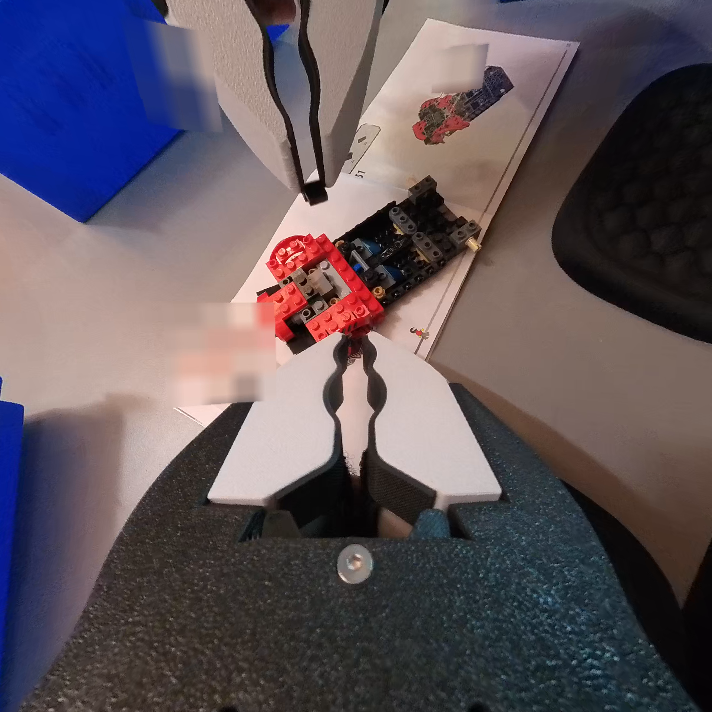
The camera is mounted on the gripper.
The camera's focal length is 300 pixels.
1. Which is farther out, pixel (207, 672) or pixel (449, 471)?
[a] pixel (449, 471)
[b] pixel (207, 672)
a
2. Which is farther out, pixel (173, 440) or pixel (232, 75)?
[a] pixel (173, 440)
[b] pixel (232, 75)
a
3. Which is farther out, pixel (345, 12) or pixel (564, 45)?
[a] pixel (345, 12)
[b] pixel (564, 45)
b
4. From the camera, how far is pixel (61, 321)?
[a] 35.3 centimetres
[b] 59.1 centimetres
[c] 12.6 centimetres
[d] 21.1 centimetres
d
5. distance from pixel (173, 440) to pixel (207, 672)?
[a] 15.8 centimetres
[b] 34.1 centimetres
a
